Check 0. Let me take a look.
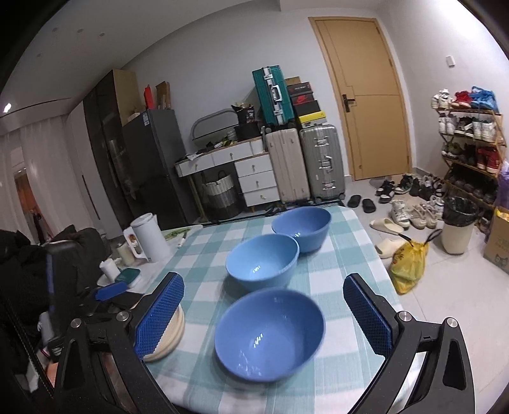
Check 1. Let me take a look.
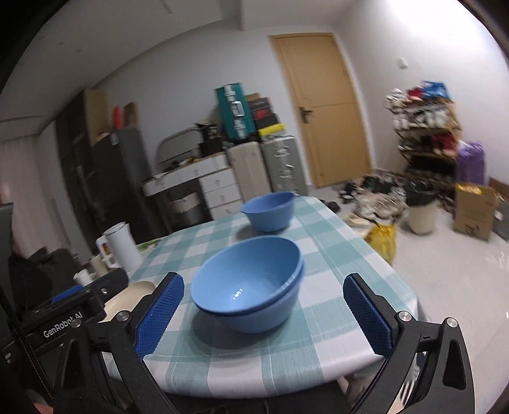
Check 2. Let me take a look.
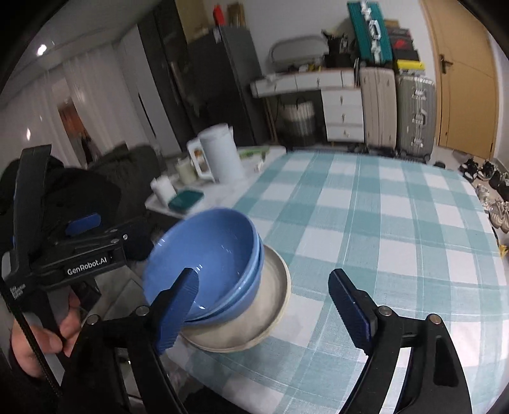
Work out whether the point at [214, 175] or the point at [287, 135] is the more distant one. point at [287, 135]
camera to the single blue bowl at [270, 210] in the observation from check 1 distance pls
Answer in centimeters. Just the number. 49
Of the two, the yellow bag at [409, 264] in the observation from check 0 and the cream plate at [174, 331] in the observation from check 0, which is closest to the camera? cream plate
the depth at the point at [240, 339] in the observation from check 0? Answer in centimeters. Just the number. 28
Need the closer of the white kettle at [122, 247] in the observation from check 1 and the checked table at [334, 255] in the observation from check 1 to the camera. checked table
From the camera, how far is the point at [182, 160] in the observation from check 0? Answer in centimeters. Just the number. 183
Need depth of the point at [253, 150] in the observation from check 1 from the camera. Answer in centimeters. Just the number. 168
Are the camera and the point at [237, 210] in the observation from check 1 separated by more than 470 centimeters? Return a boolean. False
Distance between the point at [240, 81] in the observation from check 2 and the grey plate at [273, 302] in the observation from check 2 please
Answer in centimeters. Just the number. 183
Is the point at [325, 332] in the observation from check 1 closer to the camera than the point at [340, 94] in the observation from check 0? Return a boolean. True
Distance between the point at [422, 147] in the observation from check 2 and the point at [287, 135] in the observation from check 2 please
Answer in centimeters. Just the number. 125
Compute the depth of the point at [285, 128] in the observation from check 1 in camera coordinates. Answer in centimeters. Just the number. 205
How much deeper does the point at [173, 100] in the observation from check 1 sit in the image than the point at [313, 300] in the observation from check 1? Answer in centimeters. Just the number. 151
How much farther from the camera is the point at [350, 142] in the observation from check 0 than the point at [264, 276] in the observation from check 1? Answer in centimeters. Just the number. 157
